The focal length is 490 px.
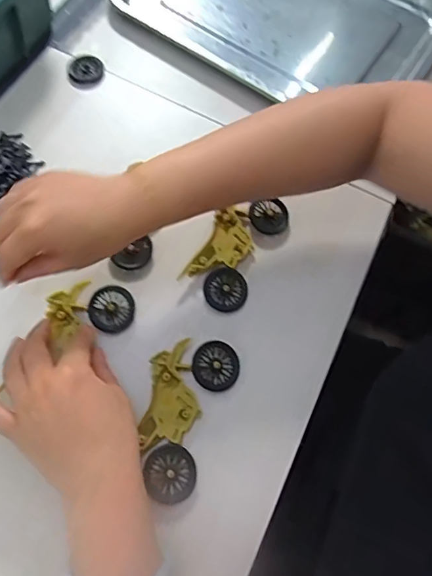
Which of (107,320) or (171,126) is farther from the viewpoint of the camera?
(171,126)

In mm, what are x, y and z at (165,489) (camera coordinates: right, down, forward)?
(-38, 140, 373)

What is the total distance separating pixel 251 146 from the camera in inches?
13.47

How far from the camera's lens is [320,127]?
0.342 metres

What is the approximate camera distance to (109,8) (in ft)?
1.683

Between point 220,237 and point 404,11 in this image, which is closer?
point 220,237

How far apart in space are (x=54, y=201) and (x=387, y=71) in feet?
1.383

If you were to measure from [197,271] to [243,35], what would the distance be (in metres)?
0.298

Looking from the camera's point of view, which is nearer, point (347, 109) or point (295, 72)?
point (347, 109)

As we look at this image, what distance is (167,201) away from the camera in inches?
13.23

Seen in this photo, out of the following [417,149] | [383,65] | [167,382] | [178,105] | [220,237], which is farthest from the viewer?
[383,65]

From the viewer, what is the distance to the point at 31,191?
0.315m

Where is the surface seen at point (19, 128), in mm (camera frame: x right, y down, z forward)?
(-197, -160, 464)

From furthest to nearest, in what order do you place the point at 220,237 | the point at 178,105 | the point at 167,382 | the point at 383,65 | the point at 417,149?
the point at 383,65 > the point at 178,105 > the point at 220,237 > the point at 167,382 > the point at 417,149

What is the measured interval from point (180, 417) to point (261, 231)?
177mm

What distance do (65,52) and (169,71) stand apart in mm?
115

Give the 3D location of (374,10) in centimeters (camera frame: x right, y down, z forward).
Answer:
(18.9, -33.1, 55.9)

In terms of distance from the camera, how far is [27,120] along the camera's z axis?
0.467 meters

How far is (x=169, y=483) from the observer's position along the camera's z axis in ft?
1.227

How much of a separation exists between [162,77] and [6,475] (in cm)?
39.7

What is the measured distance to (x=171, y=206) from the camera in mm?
337

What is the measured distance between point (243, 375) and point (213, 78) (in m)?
0.307

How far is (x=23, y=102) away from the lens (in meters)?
0.469
